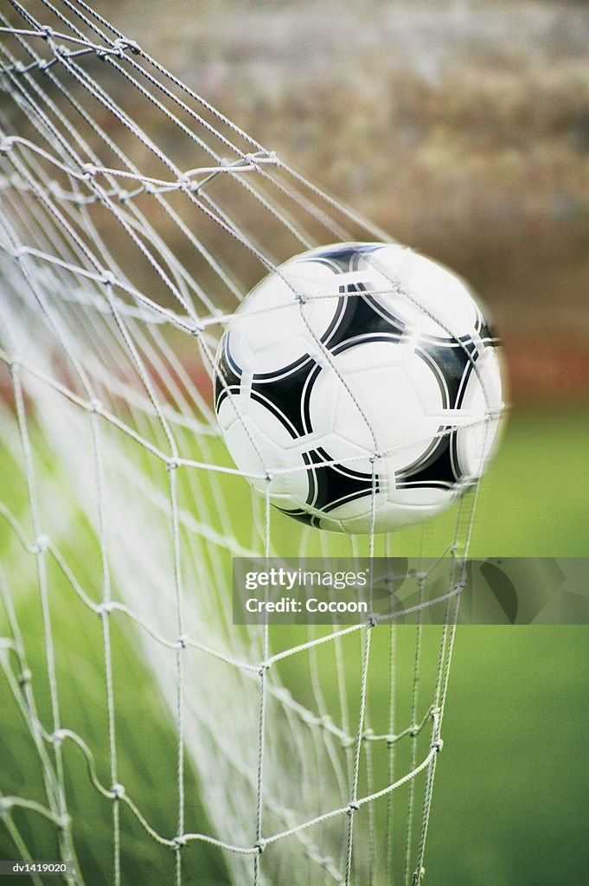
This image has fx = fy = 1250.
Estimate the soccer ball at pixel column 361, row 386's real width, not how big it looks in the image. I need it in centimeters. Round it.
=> About 22 cm.
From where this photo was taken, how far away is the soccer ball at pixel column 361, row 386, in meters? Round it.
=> I'd say 0.93 m.
